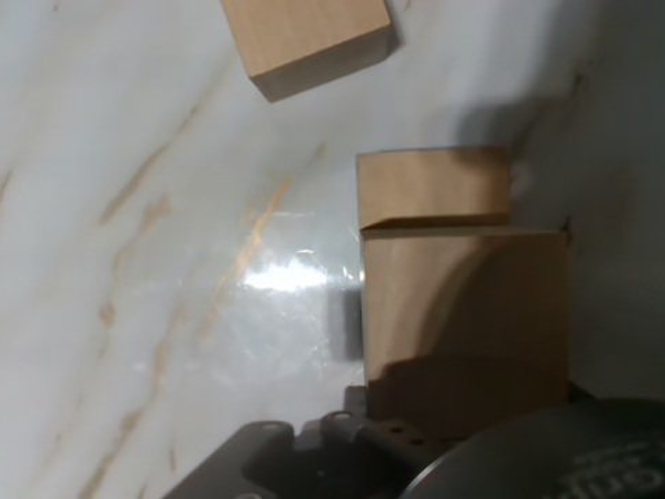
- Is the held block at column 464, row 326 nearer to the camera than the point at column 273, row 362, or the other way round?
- the held block at column 464, row 326
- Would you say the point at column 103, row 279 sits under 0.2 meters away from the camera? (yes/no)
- no
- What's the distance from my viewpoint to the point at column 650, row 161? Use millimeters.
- 290 millimeters
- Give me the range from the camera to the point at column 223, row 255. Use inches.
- 11.9 inches
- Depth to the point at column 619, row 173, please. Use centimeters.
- 29.1 centimeters
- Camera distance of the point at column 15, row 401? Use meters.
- 0.309 meters
